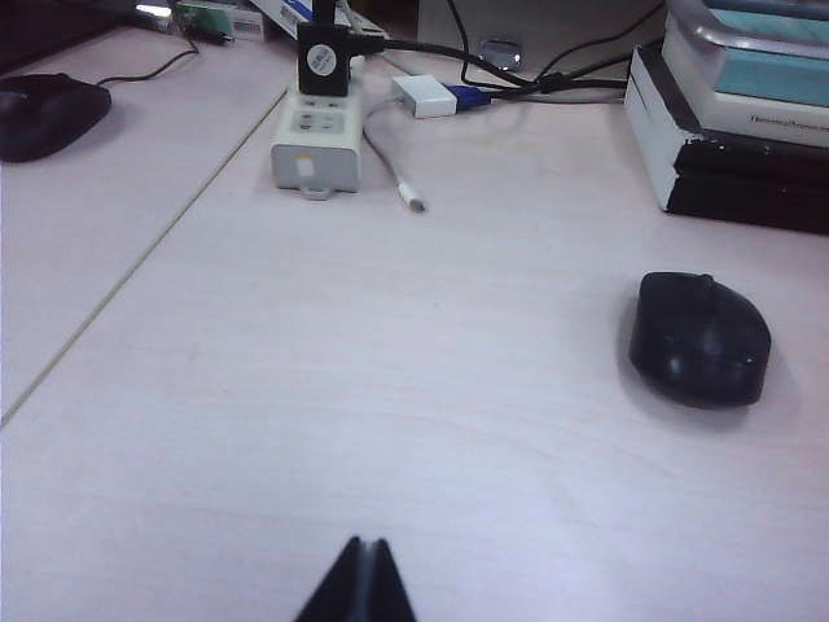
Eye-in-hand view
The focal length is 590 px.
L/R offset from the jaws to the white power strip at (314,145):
6.5 cm left.
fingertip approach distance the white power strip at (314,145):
31.5 cm.
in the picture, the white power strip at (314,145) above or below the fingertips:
Above.
